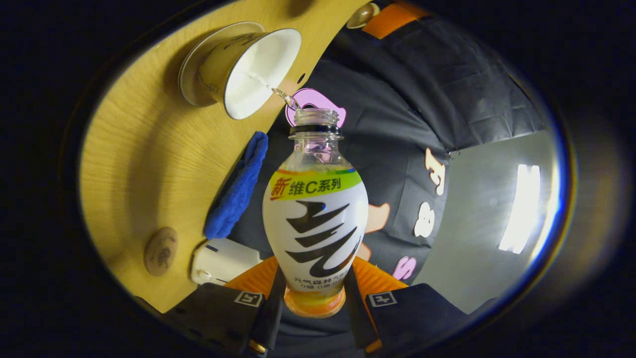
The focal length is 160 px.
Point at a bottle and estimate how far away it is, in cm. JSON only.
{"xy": [314, 200], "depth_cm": 7.3}
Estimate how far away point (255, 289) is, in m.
0.073
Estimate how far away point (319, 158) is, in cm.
8.6
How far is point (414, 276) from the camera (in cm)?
89.5
